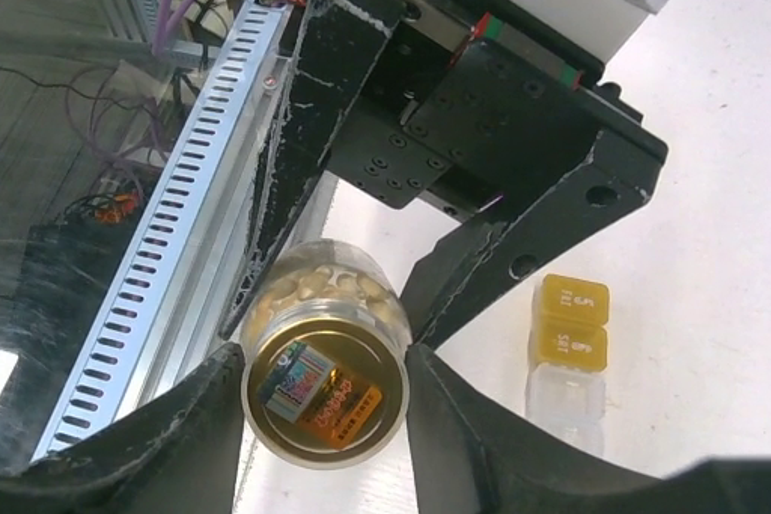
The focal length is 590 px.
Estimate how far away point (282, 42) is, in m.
0.479
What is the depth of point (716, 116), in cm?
44.5
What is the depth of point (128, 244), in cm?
40.8
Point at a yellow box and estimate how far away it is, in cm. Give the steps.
Position in the image: (565, 299)
Opposite edges: (538, 294), (609, 305)
Apparent size = sqrt((609 - 538)^2 + (305 - 294)^2) = 72 px
Physical size: about 4.3 cm
Distance = focal length * physical size / apparent size = 590 * 4.3 / 72 = 35.2 cm
